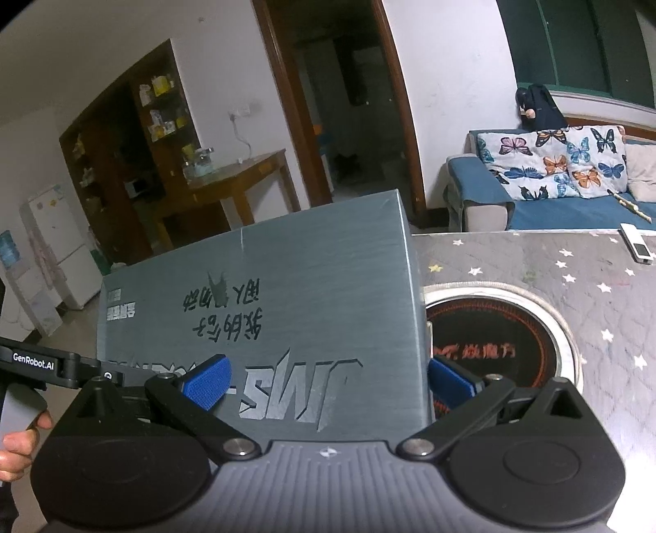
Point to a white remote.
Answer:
[638,246]

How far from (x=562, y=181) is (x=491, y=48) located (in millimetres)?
969

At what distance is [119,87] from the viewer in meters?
2.039

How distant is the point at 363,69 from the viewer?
3.266 meters

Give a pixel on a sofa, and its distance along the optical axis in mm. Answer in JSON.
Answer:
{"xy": [557, 215], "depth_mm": 1190}

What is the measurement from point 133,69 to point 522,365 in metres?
3.336

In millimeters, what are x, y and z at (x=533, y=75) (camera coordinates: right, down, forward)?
(1821, -1816, 1739)

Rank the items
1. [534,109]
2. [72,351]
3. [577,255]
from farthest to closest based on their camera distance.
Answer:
[72,351]
[534,109]
[577,255]

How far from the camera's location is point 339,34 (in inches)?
113.03

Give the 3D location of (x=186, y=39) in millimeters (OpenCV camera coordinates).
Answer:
(-1126, -1957, 1670)

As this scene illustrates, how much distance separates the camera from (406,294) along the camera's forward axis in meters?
0.125

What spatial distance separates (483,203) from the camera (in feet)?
3.753

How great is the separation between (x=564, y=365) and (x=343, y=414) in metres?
0.338

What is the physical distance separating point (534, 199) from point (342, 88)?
3.246 metres

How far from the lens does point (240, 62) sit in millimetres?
1766

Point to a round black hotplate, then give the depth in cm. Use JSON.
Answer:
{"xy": [492, 345], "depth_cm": 35.3}

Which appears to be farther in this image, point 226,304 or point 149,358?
point 149,358

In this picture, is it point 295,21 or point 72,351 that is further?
point 295,21

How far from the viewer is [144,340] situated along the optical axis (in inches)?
7.47

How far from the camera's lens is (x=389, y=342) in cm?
12.0
